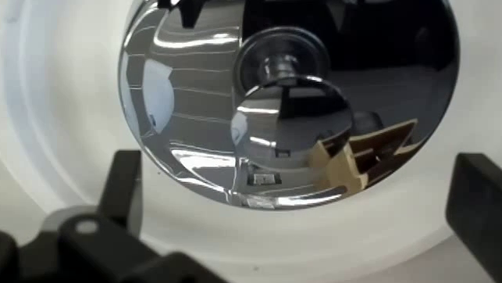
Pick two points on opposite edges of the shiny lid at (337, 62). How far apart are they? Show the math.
Actual size ≈ 11.8 cm
Endpoints: (119, 75), (459, 56)
Size in pixels = √((459 - 119)² + (75 - 56)²) = 341 px
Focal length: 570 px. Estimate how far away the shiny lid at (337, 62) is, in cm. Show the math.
Distance = focal length × actual size / size in pixels = 570 × 11.8 / 341 = 19.7 cm
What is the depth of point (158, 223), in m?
0.269
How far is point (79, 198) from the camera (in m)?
0.254
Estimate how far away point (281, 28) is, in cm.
19.1
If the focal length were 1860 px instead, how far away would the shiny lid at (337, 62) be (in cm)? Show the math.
Distance = focal length × actual size / size in pixels = 1860 × 11.8 / 341 = 64.4 cm
